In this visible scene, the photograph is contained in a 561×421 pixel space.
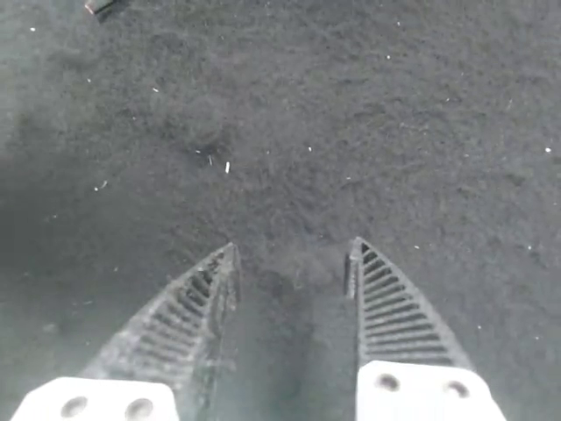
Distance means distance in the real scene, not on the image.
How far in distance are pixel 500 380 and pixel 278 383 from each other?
3.58 inches

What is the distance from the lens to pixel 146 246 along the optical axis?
0.149 meters

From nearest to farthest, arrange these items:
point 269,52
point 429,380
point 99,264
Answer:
point 429,380 → point 99,264 → point 269,52

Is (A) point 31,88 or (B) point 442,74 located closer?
(A) point 31,88

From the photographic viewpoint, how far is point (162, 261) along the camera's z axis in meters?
0.149

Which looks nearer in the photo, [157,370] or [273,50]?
[157,370]

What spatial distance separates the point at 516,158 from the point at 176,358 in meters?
0.166

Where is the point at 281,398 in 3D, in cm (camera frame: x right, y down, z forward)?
(0.2, 7.2, 14.8)

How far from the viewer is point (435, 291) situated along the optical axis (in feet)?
0.532

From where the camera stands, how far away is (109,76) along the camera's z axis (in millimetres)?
156

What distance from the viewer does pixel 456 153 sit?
173 mm

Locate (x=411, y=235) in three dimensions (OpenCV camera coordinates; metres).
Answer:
(0.056, 0.013, 0.164)

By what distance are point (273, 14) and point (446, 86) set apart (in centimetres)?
8.2

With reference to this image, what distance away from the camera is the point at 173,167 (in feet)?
0.506

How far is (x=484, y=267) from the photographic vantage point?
167mm

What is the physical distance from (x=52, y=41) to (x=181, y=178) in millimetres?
73

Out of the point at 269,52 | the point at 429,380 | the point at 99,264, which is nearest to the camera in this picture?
the point at 429,380

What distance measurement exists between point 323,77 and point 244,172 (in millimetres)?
54

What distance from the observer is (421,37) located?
0.178 metres

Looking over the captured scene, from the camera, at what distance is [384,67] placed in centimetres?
17.3

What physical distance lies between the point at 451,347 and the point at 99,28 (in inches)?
6.44

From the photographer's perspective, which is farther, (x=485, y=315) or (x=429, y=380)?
(x=485, y=315)

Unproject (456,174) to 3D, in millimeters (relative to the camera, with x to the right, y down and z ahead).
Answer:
(77, -13, 171)
